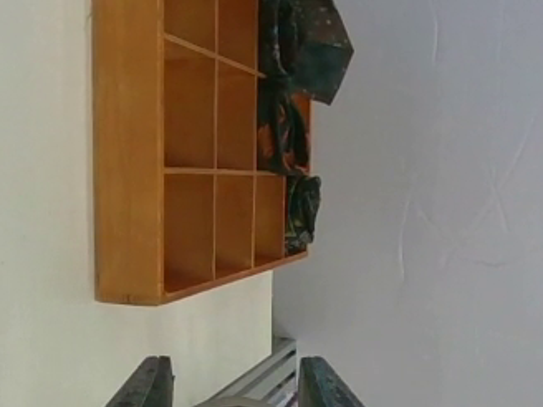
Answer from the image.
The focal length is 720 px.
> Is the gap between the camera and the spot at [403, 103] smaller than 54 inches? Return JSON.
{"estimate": true}
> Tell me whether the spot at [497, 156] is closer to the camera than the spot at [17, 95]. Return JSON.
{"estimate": false}
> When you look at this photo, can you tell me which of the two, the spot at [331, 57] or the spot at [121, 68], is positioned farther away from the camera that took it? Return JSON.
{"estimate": "spot at [331, 57]"}
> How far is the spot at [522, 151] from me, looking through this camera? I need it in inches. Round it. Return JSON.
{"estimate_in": 32}
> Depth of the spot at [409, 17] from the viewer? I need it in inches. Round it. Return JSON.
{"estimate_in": 33}
